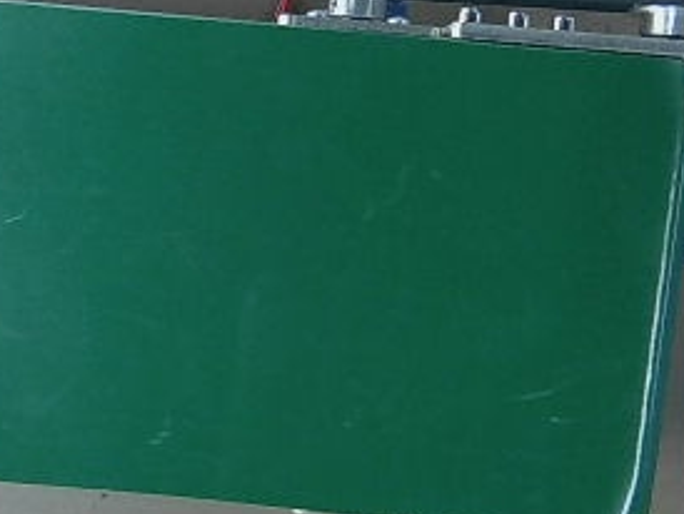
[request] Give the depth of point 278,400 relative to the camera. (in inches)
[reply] 14.3 inches
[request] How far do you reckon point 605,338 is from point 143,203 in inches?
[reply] 5.9 inches
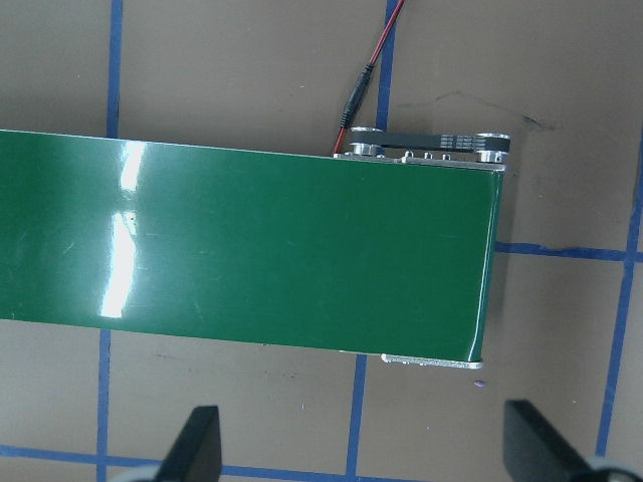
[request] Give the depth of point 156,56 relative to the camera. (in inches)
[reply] 16.4 inches
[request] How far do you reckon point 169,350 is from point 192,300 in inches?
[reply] 4.0 inches
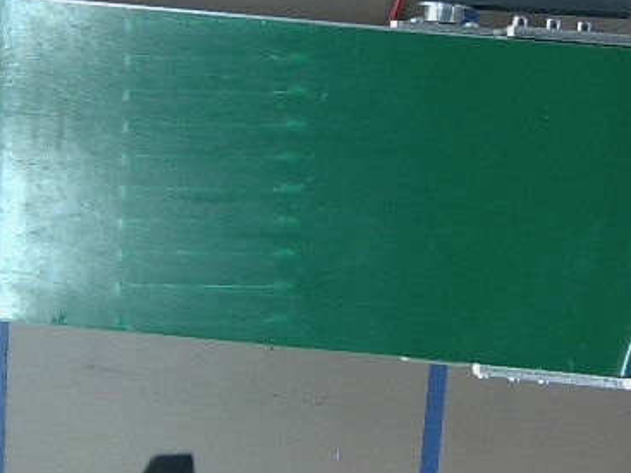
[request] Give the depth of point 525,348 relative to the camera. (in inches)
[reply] 14.5 inches
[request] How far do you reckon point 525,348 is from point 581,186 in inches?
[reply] 3.1 inches
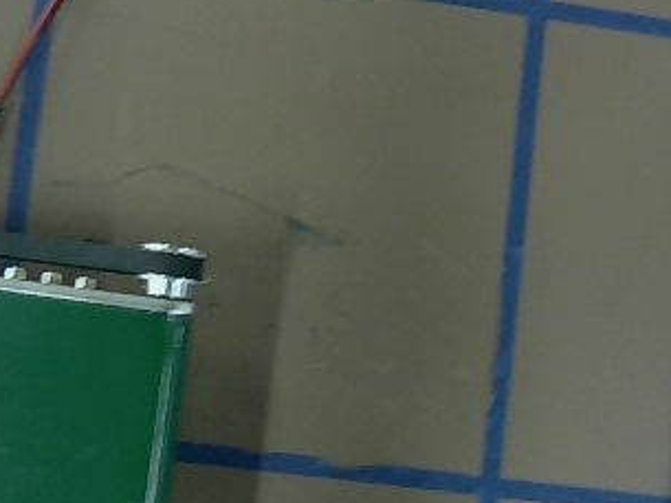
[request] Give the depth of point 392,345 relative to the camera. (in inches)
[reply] 19.5 inches
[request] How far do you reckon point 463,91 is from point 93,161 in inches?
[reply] 7.2 inches
